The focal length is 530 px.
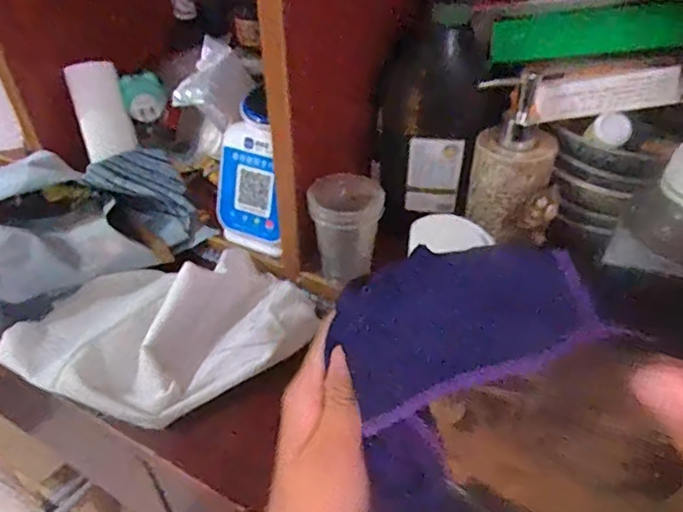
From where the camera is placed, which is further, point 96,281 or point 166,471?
point 166,471

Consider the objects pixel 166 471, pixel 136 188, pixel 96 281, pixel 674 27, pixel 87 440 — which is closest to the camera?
pixel 674 27

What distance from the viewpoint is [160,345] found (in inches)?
16.50

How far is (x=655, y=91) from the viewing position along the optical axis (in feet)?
1.33

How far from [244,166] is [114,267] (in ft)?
0.53

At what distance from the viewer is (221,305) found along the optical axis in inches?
18.50

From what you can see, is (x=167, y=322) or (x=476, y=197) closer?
(x=167, y=322)

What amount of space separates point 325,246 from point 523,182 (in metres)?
0.18

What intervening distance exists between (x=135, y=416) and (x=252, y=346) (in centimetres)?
10.2

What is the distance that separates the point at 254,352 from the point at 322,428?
0.19 metres

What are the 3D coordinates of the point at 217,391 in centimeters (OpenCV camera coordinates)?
(-10.0, 10.9, 42.6)

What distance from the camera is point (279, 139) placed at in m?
0.44

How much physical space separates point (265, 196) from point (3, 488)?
96.0cm

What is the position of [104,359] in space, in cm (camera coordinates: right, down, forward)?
(-19.1, 8.3, 42.6)

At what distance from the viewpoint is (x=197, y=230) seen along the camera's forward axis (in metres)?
0.57

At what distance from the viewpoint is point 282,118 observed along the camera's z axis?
423 mm

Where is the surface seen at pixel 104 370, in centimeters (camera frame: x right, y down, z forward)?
(-18.9, 9.2, 42.4)

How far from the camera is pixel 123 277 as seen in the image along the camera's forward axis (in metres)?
0.52

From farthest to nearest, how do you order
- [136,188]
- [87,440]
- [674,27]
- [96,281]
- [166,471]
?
[87,440]
[166,471]
[136,188]
[96,281]
[674,27]

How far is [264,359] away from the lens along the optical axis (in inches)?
17.24

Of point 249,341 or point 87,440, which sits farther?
point 87,440

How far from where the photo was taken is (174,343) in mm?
431

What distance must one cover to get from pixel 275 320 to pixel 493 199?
215mm
